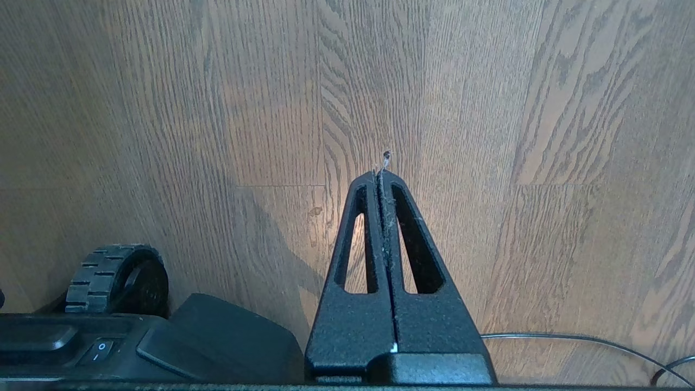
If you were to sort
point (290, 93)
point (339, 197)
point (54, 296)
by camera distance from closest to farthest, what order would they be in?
point (290, 93), point (339, 197), point (54, 296)

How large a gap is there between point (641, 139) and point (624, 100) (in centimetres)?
6.1

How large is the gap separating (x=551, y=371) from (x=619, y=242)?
262 mm

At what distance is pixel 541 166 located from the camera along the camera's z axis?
45.7 centimetres

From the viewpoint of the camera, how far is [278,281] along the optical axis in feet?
1.81

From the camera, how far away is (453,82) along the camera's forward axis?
418mm

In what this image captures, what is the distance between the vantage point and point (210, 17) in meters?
0.40

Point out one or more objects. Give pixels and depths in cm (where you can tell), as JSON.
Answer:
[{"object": "wheel", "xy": [117, 277], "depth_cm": 43.5}, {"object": "thin cable", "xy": [585, 338]}]

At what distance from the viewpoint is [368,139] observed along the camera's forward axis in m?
0.45

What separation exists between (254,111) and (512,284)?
0.45 m

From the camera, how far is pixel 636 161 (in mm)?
453

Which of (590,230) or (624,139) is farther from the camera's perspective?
(590,230)

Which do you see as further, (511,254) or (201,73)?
(511,254)

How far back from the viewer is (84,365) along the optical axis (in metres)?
0.32

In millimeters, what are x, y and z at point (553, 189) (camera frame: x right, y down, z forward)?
(279, -13, 470)

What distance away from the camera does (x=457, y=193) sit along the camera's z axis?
0.48 metres

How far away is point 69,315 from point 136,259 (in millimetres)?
114

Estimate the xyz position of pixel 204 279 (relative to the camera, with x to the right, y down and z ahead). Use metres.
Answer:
(-0.228, 0.127, 0.557)
